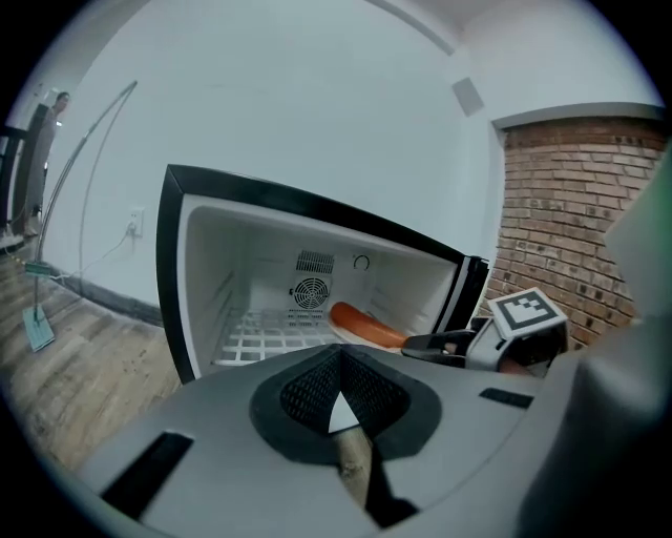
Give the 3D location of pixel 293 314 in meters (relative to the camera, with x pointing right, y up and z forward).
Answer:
(-0.105, -0.111, 0.355)

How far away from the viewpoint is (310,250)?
33.9cm

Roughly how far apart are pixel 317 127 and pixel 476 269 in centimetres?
58.6

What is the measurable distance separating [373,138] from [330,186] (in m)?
0.265

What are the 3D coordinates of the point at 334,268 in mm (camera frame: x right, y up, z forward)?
(-10, -3, 372)

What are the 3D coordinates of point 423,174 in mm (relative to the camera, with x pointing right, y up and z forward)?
(369, 401, 582)

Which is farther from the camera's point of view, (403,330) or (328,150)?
(328,150)

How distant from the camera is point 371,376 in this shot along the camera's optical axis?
0.073 metres

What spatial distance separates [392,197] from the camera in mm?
555

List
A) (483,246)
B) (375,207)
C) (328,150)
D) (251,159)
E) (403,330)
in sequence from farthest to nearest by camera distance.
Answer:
(483,246) → (375,207) → (328,150) → (251,159) → (403,330)

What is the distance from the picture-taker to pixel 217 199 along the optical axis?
0.093 metres

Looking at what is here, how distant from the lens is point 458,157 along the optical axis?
635 millimetres

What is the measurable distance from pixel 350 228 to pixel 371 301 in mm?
329

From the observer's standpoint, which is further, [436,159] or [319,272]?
[436,159]

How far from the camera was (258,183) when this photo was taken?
0.334 feet

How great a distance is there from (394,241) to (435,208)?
2.159 ft

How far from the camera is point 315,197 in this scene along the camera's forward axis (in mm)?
122

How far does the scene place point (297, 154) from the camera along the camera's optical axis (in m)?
0.423

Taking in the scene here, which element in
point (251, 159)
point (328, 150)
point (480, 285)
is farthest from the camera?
point (328, 150)

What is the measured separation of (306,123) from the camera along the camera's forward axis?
0.402m

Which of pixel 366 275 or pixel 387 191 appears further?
pixel 387 191

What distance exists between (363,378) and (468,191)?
1030mm

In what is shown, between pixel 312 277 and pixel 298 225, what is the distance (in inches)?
9.48
